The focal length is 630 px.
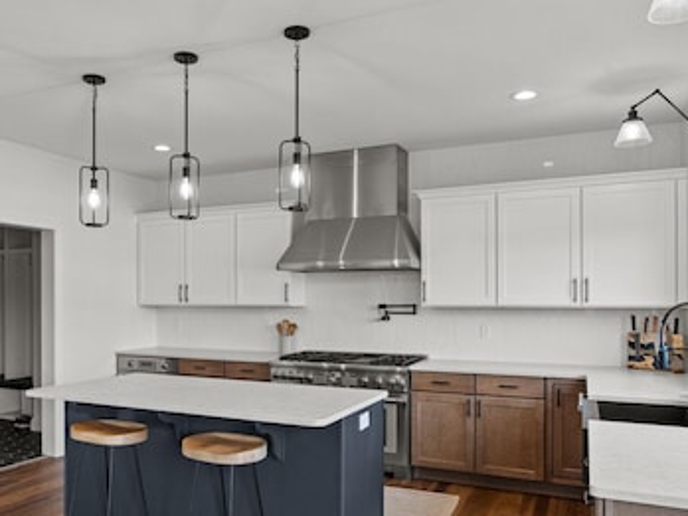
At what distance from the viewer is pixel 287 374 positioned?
5122mm

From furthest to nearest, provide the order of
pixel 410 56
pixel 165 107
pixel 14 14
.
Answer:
pixel 165 107, pixel 410 56, pixel 14 14

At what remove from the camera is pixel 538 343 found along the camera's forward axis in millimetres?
5017

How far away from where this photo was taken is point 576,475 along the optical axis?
4220 millimetres

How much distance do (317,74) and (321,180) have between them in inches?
78.1

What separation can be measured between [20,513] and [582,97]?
4.50 meters

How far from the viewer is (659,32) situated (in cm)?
321

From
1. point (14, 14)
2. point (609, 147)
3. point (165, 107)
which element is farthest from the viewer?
point (609, 147)

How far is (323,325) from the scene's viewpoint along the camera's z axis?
18.9ft

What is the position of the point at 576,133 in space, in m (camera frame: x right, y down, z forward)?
(1.76, -0.94, 5.02)

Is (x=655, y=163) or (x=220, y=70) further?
(x=655, y=163)

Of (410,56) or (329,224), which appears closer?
(410,56)

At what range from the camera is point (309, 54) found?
11.0ft

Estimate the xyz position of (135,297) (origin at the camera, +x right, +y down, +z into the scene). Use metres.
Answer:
(-2.14, 0.41, 6.24)

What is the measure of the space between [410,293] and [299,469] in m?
2.72

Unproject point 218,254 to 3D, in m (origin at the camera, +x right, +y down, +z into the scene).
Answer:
(-1.20, -0.03, 5.89)

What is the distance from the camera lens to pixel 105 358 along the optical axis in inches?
228

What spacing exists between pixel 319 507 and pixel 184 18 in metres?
2.35

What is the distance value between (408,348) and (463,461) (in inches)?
45.6

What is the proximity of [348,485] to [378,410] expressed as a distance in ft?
1.65

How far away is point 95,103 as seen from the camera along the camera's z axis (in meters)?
4.05

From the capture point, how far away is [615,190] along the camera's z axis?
4546 millimetres
